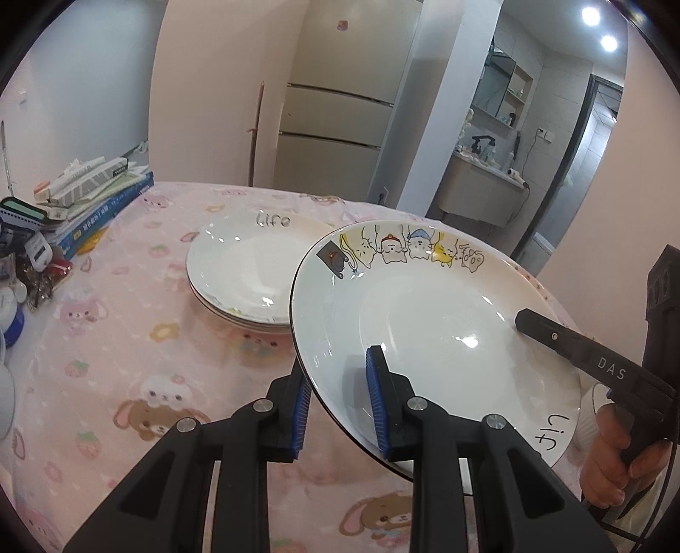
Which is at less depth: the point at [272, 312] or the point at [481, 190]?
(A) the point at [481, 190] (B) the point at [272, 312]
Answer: B
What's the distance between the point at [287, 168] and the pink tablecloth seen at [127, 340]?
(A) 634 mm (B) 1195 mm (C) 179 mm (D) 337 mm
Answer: B
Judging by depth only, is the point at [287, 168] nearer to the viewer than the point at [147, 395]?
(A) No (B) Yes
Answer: A
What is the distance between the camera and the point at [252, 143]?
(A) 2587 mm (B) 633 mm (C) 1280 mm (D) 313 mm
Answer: C
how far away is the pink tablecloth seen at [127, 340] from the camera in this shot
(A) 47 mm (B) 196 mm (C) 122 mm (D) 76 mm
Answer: B
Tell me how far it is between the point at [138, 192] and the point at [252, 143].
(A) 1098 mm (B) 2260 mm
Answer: A
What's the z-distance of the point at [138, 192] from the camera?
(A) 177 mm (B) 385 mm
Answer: B
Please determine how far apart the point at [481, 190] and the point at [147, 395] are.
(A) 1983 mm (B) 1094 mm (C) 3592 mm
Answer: A
